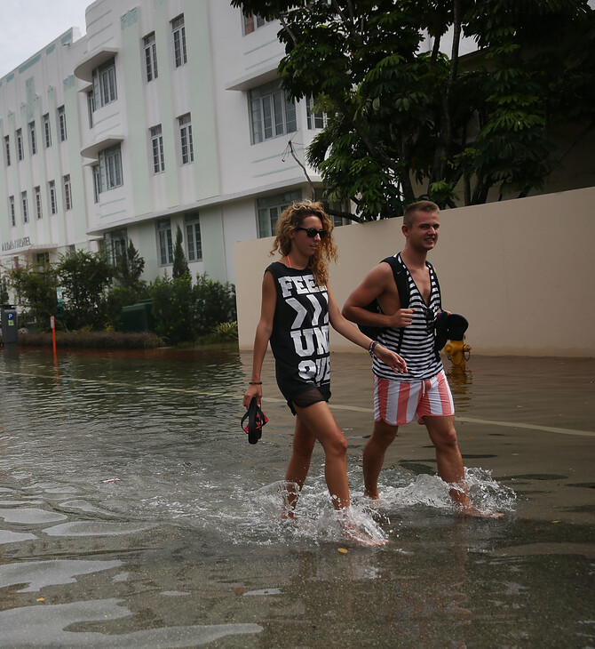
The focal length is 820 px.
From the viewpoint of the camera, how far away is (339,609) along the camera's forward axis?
11.5 ft

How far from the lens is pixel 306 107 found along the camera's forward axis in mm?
23672

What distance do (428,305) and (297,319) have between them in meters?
0.90

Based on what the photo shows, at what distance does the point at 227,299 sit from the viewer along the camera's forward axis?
2527 cm

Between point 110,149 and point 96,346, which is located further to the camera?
point 110,149

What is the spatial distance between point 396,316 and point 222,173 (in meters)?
22.6

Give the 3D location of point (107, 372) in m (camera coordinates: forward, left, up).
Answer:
(17.11, 3.96, -0.99)

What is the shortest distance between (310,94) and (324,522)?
13.5 meters

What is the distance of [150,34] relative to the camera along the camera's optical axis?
29.7m

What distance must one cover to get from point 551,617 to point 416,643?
1.97ft

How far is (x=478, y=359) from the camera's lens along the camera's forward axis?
14.0 metres

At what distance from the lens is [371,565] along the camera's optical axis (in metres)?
4.09

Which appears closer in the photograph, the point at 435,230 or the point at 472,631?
the point at 472,631

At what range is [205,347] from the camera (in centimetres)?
2284

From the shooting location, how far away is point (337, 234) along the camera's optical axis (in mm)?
17578

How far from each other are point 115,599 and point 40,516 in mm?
1852

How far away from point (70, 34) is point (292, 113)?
17.5 meters

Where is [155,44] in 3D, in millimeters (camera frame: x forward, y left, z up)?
(29344, 5068, 10024)

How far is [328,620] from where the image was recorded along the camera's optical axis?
134 inches

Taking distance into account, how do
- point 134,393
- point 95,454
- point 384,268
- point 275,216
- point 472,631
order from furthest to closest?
point 275,216, point 134,393, point 95,454, point 384,268, point 472,631

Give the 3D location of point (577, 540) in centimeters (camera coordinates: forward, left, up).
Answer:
(433, -148, -114)

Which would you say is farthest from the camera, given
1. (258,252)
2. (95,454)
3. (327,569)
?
(258,252)

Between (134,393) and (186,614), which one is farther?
(134,393)
